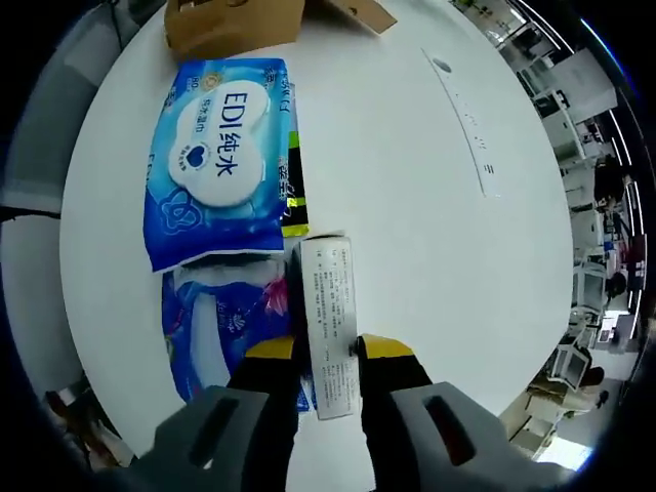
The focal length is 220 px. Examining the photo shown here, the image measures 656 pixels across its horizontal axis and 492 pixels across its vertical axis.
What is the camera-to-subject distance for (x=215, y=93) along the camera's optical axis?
0.127 m

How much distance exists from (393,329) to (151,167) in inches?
9.84

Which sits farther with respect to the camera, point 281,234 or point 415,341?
point 415,341

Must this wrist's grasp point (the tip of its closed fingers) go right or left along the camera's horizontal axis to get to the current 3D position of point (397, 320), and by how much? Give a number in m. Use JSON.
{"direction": "right", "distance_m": 0.054}

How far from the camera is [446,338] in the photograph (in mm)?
204

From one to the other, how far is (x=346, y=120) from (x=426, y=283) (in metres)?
0.184

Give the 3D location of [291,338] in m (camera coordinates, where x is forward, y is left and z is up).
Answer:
(0.105, 0.020, -0.051)

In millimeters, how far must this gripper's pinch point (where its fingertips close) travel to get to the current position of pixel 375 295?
66

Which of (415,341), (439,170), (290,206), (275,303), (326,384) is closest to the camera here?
(326,384)

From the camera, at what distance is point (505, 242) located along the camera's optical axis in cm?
24.3

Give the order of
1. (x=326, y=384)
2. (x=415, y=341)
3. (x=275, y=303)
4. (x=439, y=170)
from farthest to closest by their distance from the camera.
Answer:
(x=439, y=170), (x=415, y=341), (x=275, y=303), (x=326, y=384)

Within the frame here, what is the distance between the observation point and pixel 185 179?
0.120 m

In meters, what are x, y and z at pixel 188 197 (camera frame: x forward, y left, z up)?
(0.122, 0.095, 0.031)

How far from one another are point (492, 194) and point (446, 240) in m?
0.131

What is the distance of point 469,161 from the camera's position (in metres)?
0.234

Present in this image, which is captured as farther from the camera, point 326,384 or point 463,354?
point 463,354

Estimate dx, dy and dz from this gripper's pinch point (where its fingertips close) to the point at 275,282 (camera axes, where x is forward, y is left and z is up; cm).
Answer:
(0.6, 4.6, 3.0)

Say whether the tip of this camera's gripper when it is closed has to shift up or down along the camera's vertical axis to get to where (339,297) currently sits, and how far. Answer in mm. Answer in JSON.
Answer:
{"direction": "up", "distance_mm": 25}

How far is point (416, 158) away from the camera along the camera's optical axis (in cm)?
20.9

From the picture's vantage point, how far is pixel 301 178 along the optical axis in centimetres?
17.4

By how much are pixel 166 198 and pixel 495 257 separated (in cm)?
36.6

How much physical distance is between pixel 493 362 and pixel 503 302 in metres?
0.101

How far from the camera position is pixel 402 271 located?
0.637ft

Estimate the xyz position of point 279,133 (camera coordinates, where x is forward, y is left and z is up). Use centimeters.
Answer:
(13.8, 3.6, 7.8)

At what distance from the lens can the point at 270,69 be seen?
14.0 cm

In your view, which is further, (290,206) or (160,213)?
(290,206)
